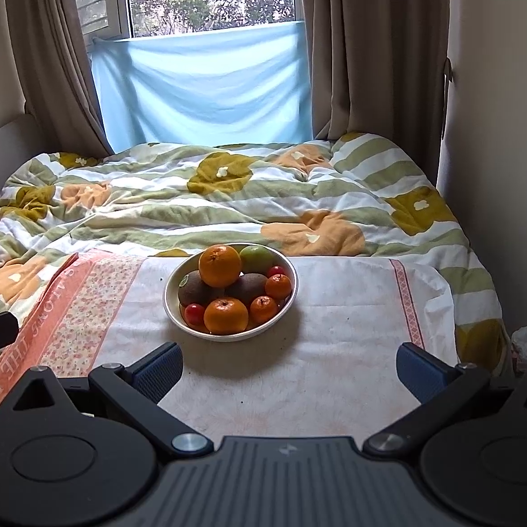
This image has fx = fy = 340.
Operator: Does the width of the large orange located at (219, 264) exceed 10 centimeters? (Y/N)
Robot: N.
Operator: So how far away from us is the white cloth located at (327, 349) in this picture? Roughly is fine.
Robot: Approx. 43 centimeters.
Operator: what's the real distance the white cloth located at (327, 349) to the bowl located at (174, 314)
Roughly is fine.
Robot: Approx. 22 centimeters.
